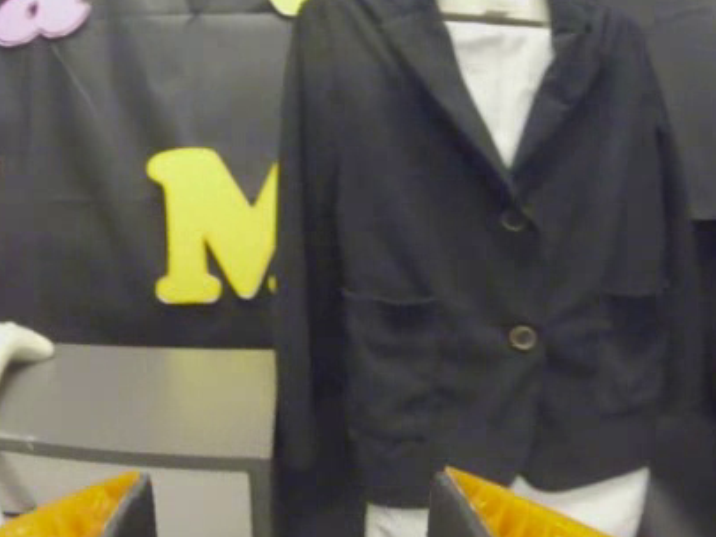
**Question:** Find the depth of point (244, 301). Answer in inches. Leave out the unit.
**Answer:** 40

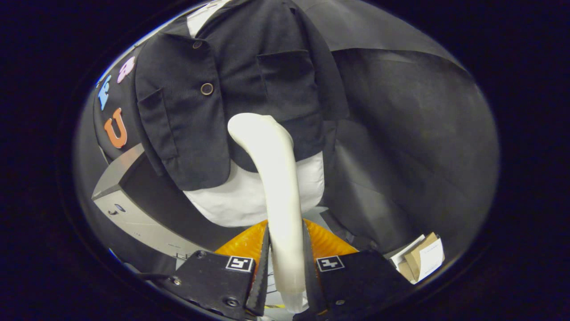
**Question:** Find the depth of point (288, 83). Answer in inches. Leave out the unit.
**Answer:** 8

